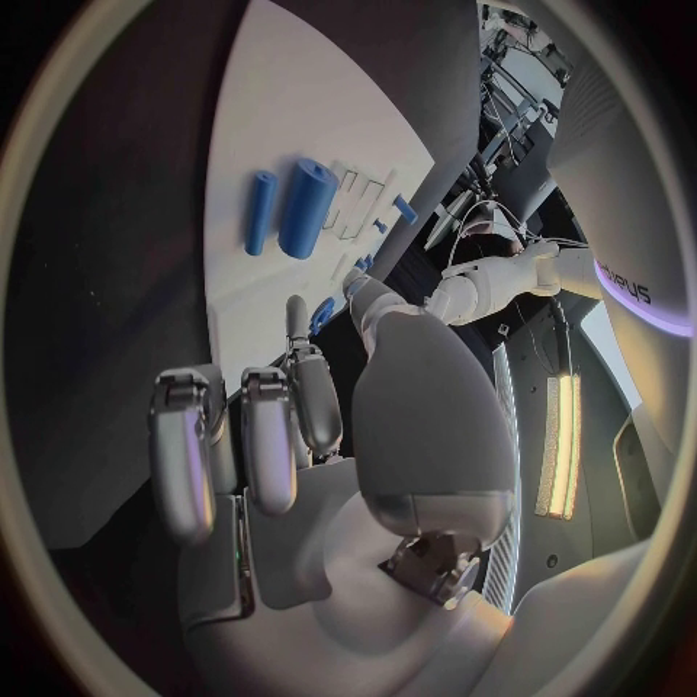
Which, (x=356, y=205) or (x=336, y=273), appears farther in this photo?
(x=336, y=273)

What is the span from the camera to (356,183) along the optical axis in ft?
0.543

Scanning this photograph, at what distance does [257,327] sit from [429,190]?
480mm

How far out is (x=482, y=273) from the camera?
0.364 metres

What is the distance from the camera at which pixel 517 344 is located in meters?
2.301

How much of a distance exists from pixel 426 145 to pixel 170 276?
35.5 cm

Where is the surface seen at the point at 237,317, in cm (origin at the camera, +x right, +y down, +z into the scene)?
(-11.4, -2.6, 19.1)

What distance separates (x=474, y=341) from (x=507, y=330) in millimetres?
849

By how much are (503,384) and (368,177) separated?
300.6cm

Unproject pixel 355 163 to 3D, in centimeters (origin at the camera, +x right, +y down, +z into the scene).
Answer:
(1.1, -14.5, 16.1)

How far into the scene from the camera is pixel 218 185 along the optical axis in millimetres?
84

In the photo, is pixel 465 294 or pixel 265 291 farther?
pixel 465 294

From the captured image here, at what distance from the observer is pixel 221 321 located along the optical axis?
172mm

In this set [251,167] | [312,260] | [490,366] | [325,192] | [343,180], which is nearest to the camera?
[251,167]

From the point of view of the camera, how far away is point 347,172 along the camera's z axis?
0.146 meters

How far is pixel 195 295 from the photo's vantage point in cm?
12.8

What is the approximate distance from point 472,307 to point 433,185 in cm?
27.4

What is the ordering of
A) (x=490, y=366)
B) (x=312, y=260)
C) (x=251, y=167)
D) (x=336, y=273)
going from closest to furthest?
(x=251, y=167) < (x=312, y=260) < (x=336, y=273) < (x=490, y=366)

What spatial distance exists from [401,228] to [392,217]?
164mm

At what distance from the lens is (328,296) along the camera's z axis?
394 millimetres

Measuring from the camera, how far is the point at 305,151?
113 millimetres

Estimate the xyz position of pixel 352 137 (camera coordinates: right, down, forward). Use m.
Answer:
(0.007, -0.145, 0.132)
